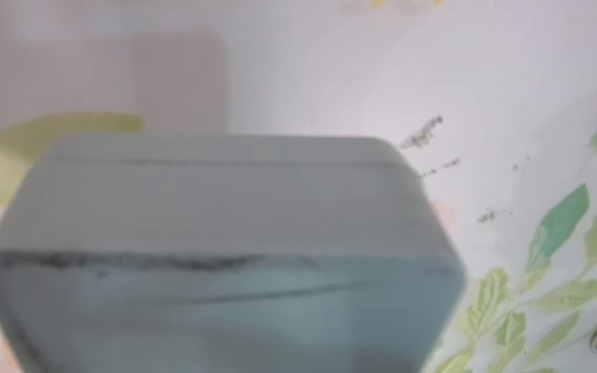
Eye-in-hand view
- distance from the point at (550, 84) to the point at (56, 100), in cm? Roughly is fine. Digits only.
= 18
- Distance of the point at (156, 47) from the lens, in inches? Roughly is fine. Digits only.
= 4
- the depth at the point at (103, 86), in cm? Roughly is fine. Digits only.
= 10
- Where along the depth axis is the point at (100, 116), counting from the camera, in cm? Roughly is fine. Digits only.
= 10
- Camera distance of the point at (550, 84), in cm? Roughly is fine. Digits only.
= 17
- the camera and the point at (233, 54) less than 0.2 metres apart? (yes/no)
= yes
